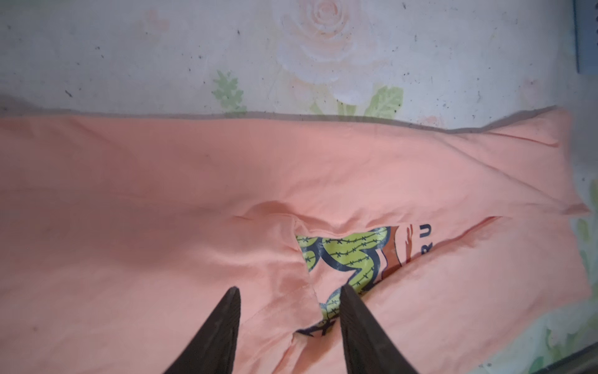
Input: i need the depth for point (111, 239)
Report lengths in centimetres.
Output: roughly 13.4 cm
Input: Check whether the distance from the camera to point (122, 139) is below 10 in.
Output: yes
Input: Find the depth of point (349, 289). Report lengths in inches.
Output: roughly 3.5 in
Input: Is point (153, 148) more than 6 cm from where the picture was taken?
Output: yes
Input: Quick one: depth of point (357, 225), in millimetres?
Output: roughly 182 mm
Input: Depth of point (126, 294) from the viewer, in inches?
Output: roughly 5.3 in
